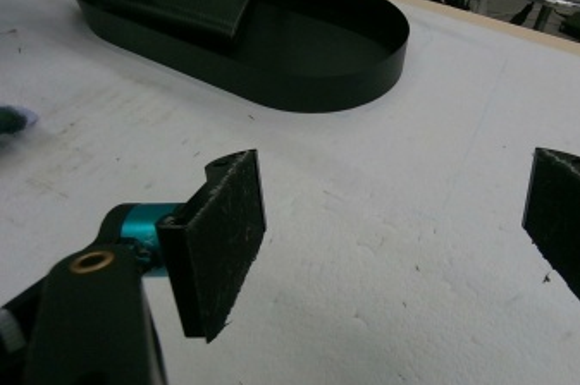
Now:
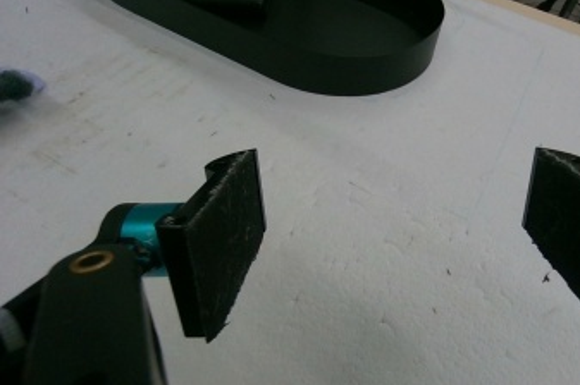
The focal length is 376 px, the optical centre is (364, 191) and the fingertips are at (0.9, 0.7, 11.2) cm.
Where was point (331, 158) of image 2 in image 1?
[307, 171]
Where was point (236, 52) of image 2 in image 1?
[217, 78]
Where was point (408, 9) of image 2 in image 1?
[378, 29]
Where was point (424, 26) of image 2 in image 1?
[393, 44]
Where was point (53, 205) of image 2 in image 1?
[47, 228]
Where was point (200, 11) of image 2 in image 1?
[181, 42]
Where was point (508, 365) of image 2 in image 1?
[474, 350]
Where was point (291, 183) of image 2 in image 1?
[270, 195]
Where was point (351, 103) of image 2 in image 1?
[325, 119]
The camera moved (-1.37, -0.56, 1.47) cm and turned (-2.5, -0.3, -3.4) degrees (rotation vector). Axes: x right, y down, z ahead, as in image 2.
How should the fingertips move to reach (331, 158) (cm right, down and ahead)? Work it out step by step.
Match in image 1: (307, 171)
Lens distortion: small
Without the rotation = (307, 171) rotated by (2.5, 0.3, 3.4) degrees = (311, 151)
Disparity in x = 311 − 331 = -20 px
Pixels from centre = 311 − 364 = -53 px
Depth = (focal length × move right − pixels from centre × move ahead) / disparity = (376 × (-1.37) − (-53) × 1.47) / (-20) = (-515.12 − (-77.91)) / (-20) = -437.21 / (-20) = 21.9 cm
Right of the camera = (x − centre x) × depth / focal length = (331 − 364) × 21.9 / 376 = -1.9 cm
Down from the camera = (y − centre y) × depth / focal length = (158 − 191) × 21.9 / 376 = -1.9 cm
From the fingertips = (right, down, depth) − fingertips = (-1.9, -1.9, 21.9) − (0.9, 0.7, 11.2) = (-2.8, -2.6, 10.7) cm
Would the fingertips close on that exact spot? no
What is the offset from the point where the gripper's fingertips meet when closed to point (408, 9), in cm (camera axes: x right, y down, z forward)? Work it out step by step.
Match in image 1: (378, 29)
Lens distortion: small
Without the rotation = (378, 29) rotated by (2.5, 0.3, 3.4) degrees = (391, 10)
Disparity in x = 391 − 408 = -17 px
Pixels from centre = 391 − 364 = 27 px
Depth = (focal length × move right − pixels from centre × move ahead) / disparity = (376 × (-1.37) − 27 × 1.47) / (-17) = (-515.12 − 39.69) / (-17) = -554.81 / (-17) = 32.6 cm
Right of the camera ≈ 3.9 cm
Down from the camera ≈ -16.0 cm
From the fingertips = (right, down, depth) − fingertips = (3.9, -16.0, 32.6) − (0.9, 0.7, 11.2) = (3.0, -16.7, 21.4) cm
Would the fingertips close on that exact spot? no
